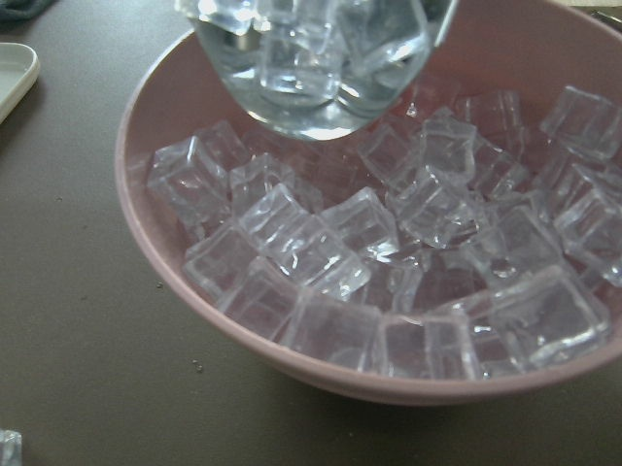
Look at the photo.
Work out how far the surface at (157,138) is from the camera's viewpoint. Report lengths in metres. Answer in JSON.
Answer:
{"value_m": 0.178}
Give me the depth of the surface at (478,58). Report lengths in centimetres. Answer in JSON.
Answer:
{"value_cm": 22.3}
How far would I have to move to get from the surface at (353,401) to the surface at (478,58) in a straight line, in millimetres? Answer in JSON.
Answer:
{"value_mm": 175}
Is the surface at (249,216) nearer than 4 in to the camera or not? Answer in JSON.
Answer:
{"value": false}
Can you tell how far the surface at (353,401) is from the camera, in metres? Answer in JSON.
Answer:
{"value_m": 0.197}
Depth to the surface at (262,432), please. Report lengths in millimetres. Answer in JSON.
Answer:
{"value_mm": 191}
